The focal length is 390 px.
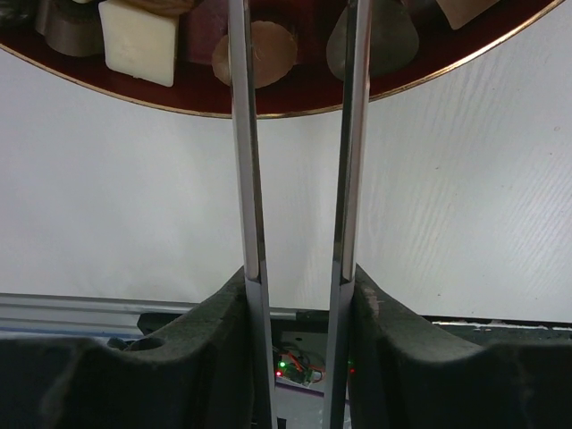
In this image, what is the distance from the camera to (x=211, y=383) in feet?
0.20

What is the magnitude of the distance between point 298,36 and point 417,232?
0.480 feet

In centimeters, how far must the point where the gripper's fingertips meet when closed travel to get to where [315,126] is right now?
7.9

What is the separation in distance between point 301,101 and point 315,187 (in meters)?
0.07

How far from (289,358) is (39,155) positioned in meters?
0.27

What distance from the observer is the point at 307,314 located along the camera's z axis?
1.099 ft

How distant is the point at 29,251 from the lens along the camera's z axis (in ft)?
1.01

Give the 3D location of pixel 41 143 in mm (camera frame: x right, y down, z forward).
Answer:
(-139, -40, 226)

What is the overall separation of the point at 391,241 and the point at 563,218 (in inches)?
4.02

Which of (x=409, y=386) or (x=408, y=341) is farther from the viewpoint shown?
(x=408, y=341)

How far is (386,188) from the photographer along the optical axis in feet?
0.72

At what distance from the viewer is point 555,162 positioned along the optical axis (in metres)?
0.19

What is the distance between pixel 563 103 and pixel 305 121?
0.12 m

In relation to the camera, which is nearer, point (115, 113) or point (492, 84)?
point (492, 84)

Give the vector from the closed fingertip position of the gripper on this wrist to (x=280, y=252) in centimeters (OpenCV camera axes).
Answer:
(-1.0, 0.8, 12.6)

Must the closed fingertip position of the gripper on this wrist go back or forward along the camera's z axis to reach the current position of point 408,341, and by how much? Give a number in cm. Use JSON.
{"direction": "back", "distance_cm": 7.8}

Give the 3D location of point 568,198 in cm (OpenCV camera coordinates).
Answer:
(16.0, -0.9, 20.8)

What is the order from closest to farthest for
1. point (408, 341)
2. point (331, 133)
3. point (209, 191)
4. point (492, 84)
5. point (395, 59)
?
point (408, 341) < point (395, 59) < point (492, 84) < point (331, 133) < point (209, 191)

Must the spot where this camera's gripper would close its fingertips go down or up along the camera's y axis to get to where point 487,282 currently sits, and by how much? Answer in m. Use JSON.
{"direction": "down", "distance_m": 0.031}

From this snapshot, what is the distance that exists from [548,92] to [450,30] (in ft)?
0.22

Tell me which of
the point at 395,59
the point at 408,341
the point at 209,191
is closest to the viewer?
the point at 408,341

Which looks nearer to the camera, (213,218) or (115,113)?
(115,113)

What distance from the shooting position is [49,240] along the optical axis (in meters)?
0.30

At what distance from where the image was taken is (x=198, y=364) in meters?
0.05

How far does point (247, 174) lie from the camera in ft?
0.34

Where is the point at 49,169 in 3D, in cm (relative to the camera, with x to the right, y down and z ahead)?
(-14.2, -2.7, 24.0)

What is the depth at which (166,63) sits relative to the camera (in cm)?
15.7
